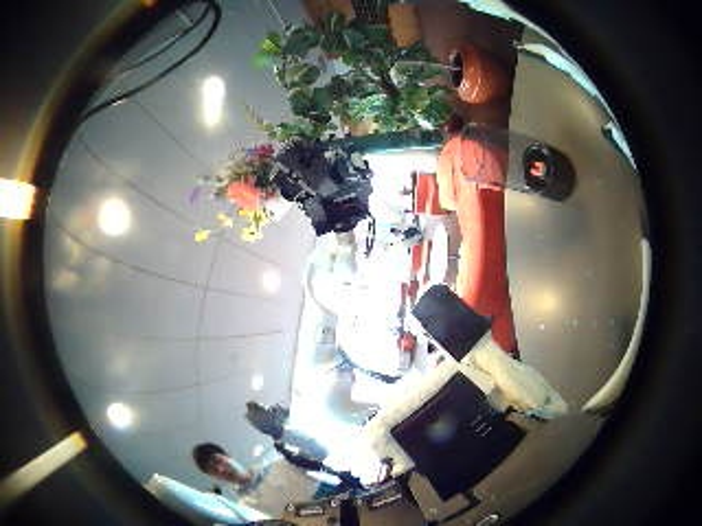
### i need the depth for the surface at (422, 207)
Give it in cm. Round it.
324 centimeters or so.

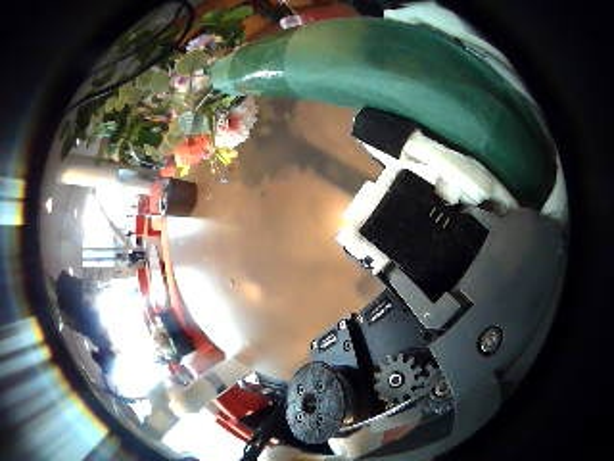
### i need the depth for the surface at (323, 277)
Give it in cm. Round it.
21 centimeters or so.

